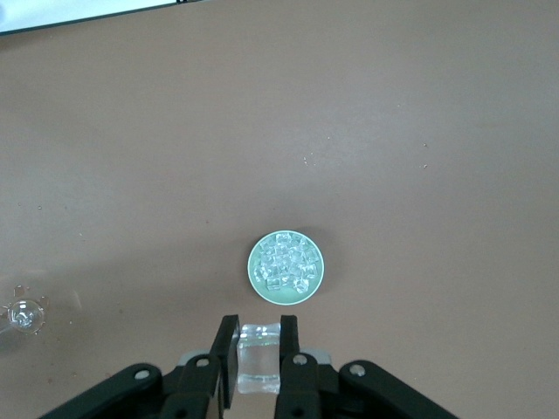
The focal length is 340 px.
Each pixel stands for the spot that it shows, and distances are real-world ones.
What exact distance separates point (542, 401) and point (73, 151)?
1027mm

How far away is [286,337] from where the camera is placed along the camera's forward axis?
135 millimetres

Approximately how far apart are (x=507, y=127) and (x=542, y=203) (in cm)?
15.7

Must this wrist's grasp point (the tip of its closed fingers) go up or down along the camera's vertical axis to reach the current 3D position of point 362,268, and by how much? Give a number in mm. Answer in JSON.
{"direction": "down", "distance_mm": 50}

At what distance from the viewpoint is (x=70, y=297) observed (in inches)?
26.07

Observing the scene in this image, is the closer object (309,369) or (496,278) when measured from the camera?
(309,369)

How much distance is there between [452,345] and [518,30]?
59.2 centimetres

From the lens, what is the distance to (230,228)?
643mm

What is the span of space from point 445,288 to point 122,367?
65.5 cm

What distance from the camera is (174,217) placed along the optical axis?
64.4cm

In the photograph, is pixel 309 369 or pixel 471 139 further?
pixel 471 139

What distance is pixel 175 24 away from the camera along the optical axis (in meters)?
0.61

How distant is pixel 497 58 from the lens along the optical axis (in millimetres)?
603

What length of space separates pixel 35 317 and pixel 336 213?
0.63 meters

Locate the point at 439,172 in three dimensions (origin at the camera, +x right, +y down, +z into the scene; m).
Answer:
(0.293, -0.071, 0.624)

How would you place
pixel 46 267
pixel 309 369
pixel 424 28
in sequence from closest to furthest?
1. pixel 309 369
2. pixel 424 28
3. pixel 46 267

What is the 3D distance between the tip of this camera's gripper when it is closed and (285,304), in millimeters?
451

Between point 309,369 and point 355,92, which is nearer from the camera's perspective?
point 309,369

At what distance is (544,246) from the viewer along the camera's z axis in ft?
2.07

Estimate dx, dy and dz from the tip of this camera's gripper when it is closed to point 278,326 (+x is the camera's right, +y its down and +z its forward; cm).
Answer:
(0.9, -0.1, 0.7)

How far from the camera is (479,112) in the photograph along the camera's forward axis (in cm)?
61.2

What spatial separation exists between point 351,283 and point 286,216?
17.9 centimetres

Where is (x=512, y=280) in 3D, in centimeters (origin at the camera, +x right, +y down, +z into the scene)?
(44.0, 13.3, 63.8)

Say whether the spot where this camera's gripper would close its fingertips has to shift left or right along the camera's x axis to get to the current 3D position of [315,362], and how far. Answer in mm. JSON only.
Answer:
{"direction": "right", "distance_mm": 23}

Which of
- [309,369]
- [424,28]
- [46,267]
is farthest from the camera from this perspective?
[46,267]

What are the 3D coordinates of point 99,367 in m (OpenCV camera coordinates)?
(-0.367, 0.314, 0.673)

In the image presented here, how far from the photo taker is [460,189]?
0.62 m
